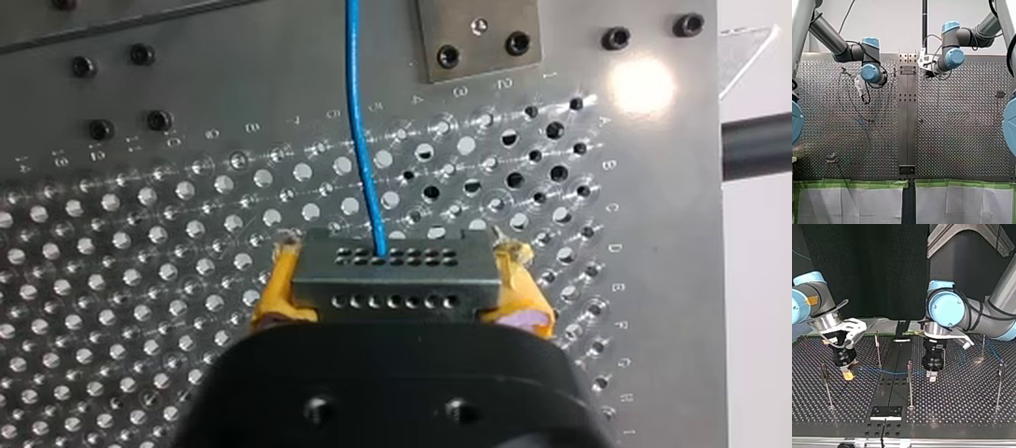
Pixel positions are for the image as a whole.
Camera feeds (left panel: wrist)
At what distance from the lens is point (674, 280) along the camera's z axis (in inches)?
11.36

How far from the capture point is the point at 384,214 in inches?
11.03

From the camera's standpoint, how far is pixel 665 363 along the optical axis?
0.299m

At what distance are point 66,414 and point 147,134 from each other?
0.553 ft

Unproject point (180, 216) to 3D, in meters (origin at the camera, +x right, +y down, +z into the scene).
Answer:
(-0.110, -0.011, 0.285)

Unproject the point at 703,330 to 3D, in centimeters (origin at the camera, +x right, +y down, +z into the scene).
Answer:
(15.8, 4.7, 29.3)

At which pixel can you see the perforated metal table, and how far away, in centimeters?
[140,280], 29.5 centimeters

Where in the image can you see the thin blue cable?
(357, 113)

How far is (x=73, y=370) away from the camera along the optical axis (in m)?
0.312

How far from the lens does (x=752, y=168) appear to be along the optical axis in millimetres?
295

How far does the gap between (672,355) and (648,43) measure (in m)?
0.159

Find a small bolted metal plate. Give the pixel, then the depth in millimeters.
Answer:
(481, 38), 255 millimeters

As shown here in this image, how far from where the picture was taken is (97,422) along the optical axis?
317 millimetres

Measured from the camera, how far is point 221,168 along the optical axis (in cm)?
27.8

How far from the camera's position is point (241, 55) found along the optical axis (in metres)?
0.266

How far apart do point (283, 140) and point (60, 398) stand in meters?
0.195

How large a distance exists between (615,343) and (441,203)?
0.394 ft
